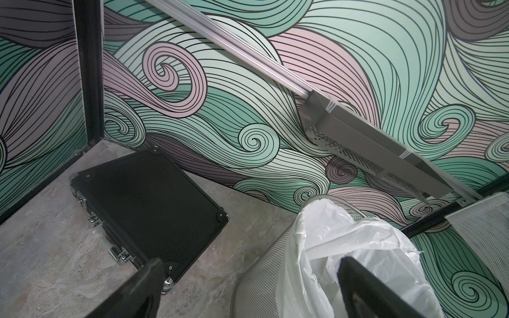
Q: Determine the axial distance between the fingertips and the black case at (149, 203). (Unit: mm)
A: ~259 mm
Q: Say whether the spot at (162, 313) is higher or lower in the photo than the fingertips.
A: lower
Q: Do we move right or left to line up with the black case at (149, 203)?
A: left
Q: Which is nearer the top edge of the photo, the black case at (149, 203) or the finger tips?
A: the black case at (149, 203)
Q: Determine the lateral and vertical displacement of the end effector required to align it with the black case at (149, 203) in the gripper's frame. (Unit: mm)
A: left by 231 mm, then down by 172 mm
